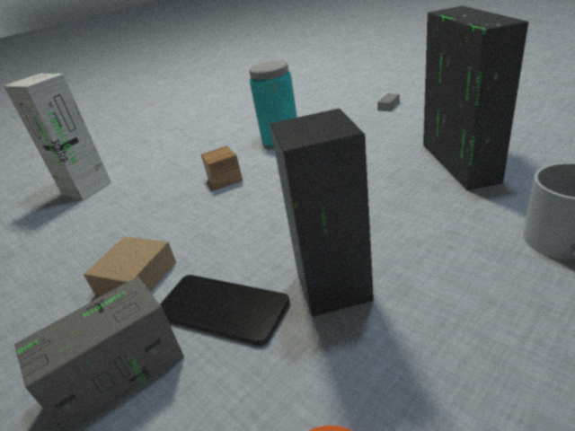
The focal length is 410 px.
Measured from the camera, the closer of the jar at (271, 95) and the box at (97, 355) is the box.
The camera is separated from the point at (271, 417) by 35.2 centimeters.
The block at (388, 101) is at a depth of 87.6 centimeters.
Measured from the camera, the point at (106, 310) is 38.5 centimeters away.
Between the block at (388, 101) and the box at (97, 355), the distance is 74.0 centimeters.
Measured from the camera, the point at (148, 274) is 50.5 centimeters away.
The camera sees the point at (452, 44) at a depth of 55.0 centimeters.
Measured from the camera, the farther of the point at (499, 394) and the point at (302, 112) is the point at (302, 112).
